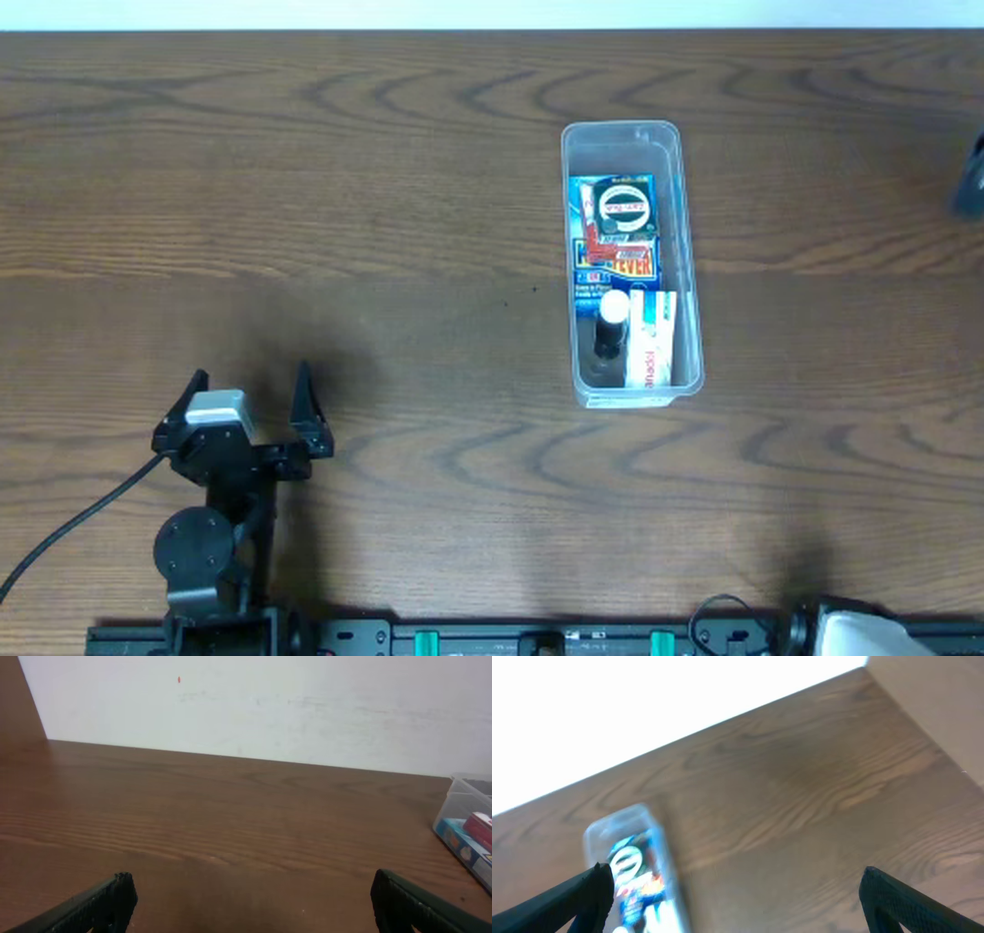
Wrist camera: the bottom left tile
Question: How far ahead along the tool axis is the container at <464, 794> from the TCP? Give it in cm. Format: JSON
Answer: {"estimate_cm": 24.6}

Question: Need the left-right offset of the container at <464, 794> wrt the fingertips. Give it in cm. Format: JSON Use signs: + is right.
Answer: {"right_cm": 30.7}

